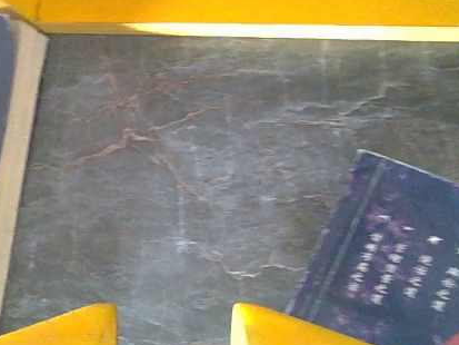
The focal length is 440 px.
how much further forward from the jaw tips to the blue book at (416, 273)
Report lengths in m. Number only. 0.039
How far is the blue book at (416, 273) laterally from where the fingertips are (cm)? right by 7.6
